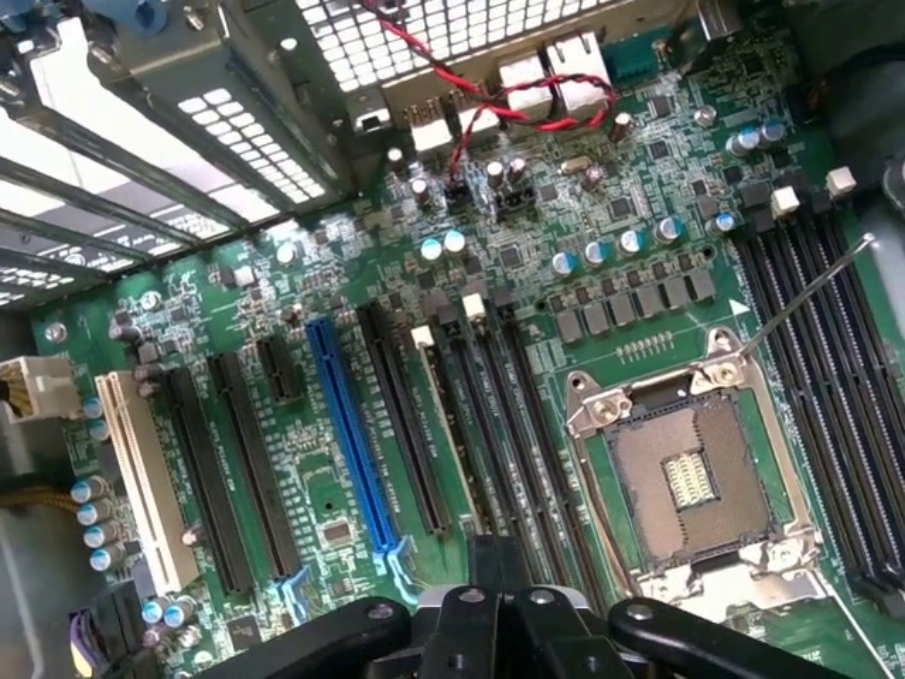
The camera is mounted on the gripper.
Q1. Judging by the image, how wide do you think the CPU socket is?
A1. ~7.8 centimetres

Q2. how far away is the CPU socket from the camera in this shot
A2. ~21.0 centimetres

